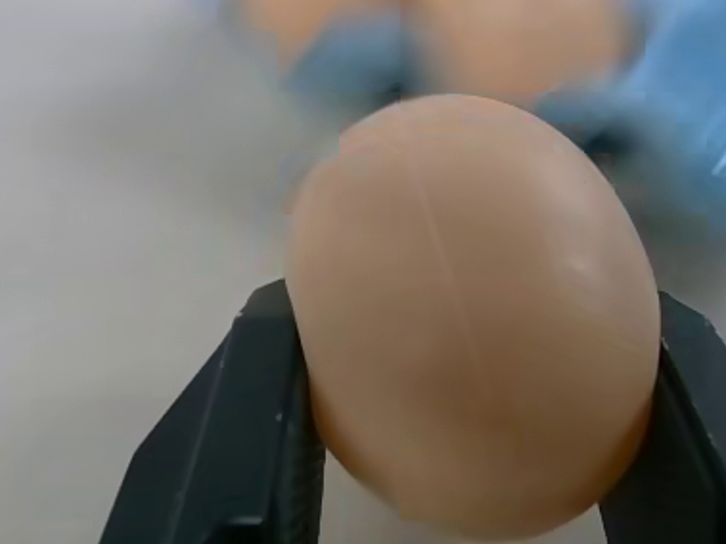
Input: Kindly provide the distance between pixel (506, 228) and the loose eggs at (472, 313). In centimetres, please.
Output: 0.8 centimetres
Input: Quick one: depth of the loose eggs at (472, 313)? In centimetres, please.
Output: 6.8 centimetres
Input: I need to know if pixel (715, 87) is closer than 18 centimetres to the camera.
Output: yes
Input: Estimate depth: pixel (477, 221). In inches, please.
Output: 2.7 inches
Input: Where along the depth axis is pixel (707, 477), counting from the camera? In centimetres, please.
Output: 6.1 centimetres
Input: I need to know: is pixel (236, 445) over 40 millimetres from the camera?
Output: yes
